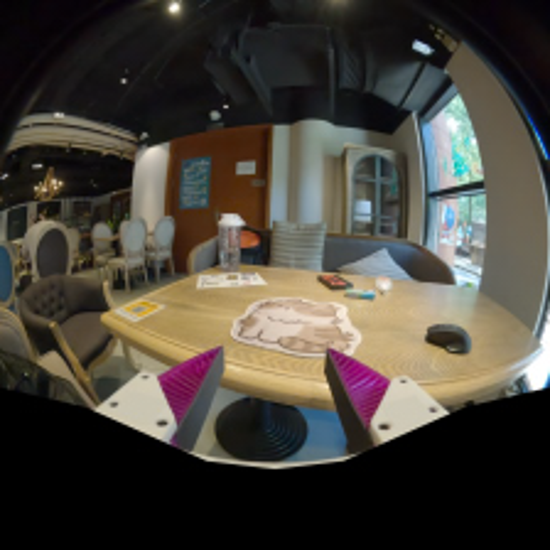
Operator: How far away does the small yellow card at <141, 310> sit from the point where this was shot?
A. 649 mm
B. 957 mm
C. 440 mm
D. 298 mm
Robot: C. 440 mm
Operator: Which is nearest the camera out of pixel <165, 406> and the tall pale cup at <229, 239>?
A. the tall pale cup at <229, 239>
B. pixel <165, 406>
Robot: B. pixel <165, 406>
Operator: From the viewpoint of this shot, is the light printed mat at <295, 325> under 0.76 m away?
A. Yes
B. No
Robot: A. Yes
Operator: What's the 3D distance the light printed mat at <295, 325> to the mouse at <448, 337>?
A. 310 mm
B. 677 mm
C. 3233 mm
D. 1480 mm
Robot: A. 310 mm
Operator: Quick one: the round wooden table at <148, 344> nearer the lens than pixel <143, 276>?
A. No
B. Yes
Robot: B. Yes
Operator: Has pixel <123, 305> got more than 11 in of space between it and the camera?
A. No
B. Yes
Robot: B. Yes
